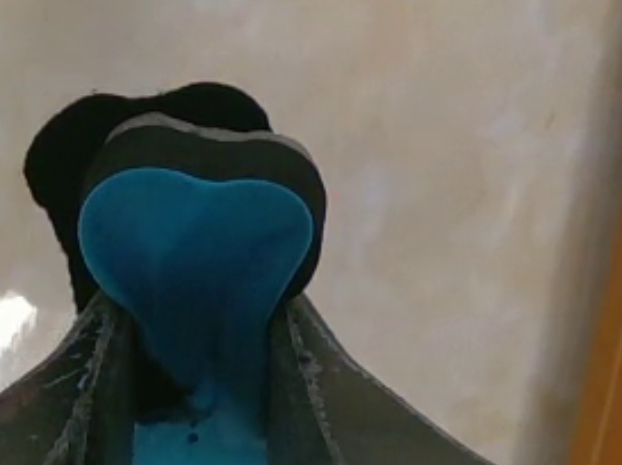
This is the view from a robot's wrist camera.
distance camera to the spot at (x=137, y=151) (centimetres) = 12
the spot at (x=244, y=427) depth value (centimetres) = 14
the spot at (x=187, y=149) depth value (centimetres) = 12
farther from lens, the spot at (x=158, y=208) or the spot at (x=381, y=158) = spot at (x=381, y=158)
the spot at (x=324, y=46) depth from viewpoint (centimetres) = 22
